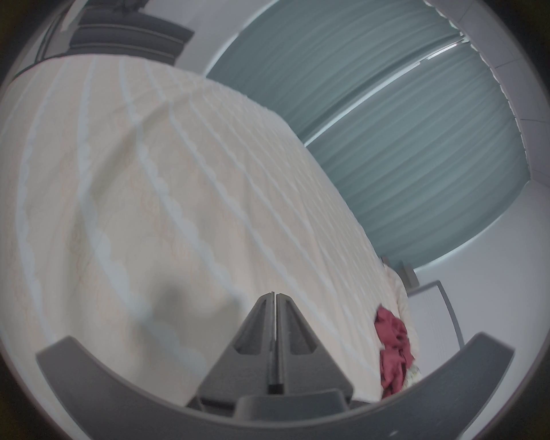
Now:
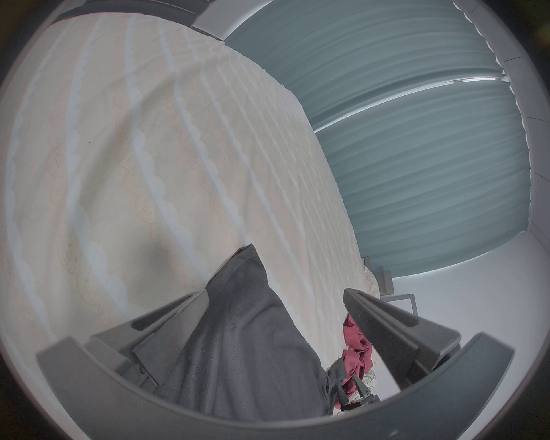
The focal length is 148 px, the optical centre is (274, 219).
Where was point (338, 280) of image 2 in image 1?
[358, 277]
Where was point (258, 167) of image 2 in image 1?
[254, 172]
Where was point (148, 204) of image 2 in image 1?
[154, 200]
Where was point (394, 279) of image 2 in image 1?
[416, 270]
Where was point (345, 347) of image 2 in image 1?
[381, 346]
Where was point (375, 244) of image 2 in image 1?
[389, 240]
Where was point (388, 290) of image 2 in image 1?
[413, 283]
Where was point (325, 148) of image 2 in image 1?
[320, 156]
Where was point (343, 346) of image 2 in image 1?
[378, 344]
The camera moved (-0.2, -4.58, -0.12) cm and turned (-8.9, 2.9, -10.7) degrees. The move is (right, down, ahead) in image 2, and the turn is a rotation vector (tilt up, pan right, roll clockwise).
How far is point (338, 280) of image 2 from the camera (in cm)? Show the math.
In image 1: (358, 277)
Lens distortion: too large to triangulate
Depth ≈ 48.3 cm
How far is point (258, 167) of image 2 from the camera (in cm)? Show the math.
In image 1: (254, 172)
Lens distortion: small
With the camera's turn undone = (254, 172) rotated by (8.9, -2.9, 10.7) degrees = (257, 141)
Disparity in y = 141 - 167 = -26 px
Pixels from centre = 141 - 219 = -78 px
Depth = (focal length · move down - pixels from centre · move ahead) / disparity = (148 · (-4.58) - (-78) · (-0.12)) / (-26) = (-677.84 - 9.36) / (-26) = -687.2 / (-26) = 26.4 cm
